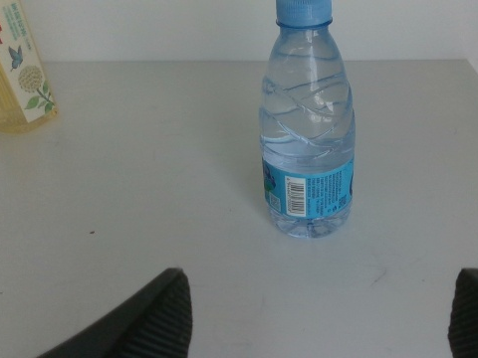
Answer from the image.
Where is the yellow bottle at 10,70 relative to my fingertips, in my own frame in cm? No need to be exact. Leave out the unit. Positive means right and up and forward. Answer: [-28, +2, +34]
